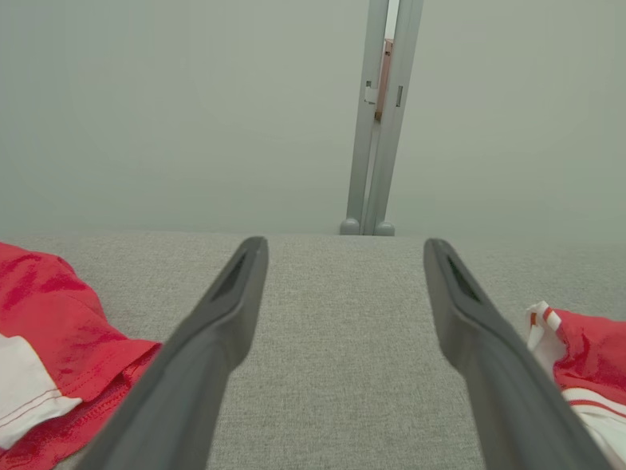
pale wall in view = yes
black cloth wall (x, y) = not found
